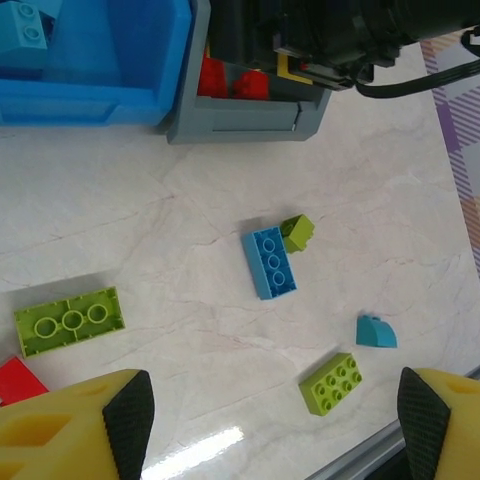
Looking from the camera, where would a wedge on the light blue brick at (1, 37) stop it from drifting sideways into the lime green brick at (332, 382), right or left?
[1] left
[2] right
[2] right
If a person looks straight into the lens, is the lime green brick at (332, 382) on their right side relative to the light blue brick at (1, 37)?
[1] yes
[2] no
[2] no
If each object's y is its pixel distance from the top edge of the image, which is nearer zero, the lime green brick at (332, 382) or the light blue brick at (1, 37)?
[1] the light blue brick
[2] the lime green brick
[1] the light blue brick
Suppose we store range-from-camera for the small lime brick at (296, 230) and the light blue brick at (1, 37). Which gets the minimum of the two ranges, the light blue brick at (1, 37) or the small lime brick at (296, 230)?
[1] the small lime brick
[2] the light blue brick
[2] the light blue brick
If the photo were read like a map with north at the top, which of the long light blue lego at (263, 245) or the lime green brick at (332, 382) would be further south?
[1] the long light blue lego
[2] the lime green brick
[2] the lime green brick
A graduated filter darkens the photo progressively toward its top edge. Which of the light blue brick at (1, 37) or the long light blue lego at (263, 245) gets darkened more?
[1] the long light blue lego
[2] the light blue brick
[2] the light blue brick
